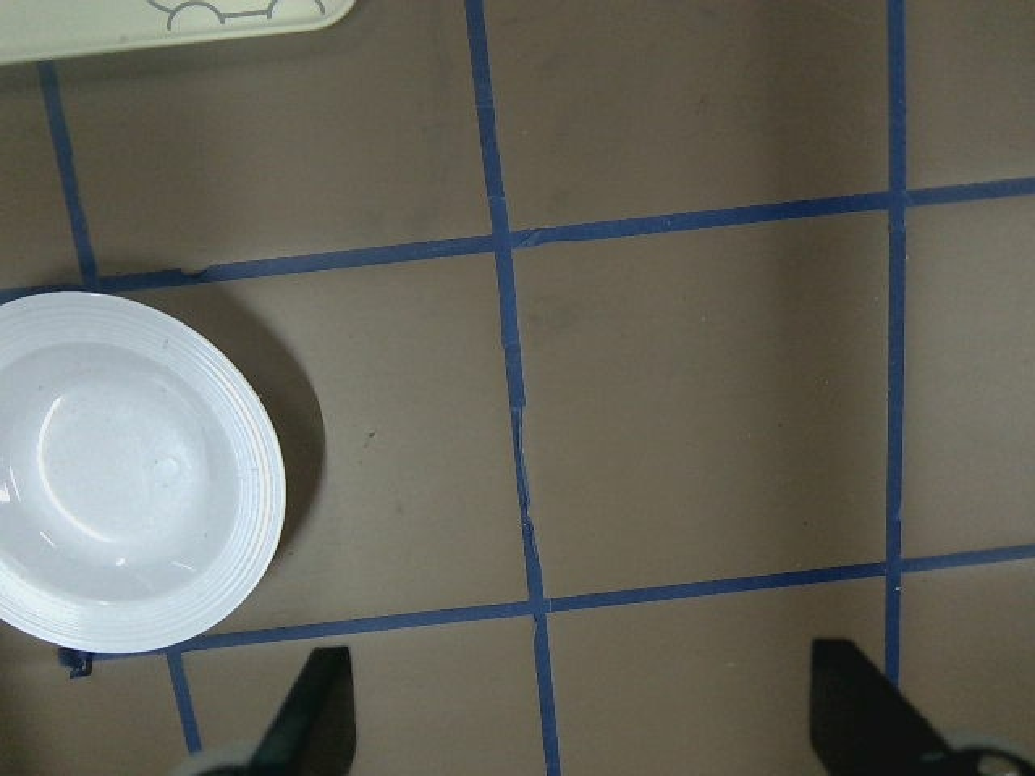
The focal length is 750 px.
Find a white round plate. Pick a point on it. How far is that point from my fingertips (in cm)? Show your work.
Where the fingertips would meet: pixel (577, 663), depth ≈ 16.0 cm
White round plate: pixel (115, 469), depth ≈ 45.9 cm
Ahead = object depth − fingertip depth = 45.9 − 16.0 = 29.9 cm
Right of the fingertips ≈ -26.4 cm
Down from the fingertips ≈ -0.7 cm
Distance = √(ahead² + right² + down²) = √(29.9² + (-26.4)² + (-0.7)²) = 39.9 cm
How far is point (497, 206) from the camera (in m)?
0.441
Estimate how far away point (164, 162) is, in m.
0.430
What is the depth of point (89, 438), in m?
0.454
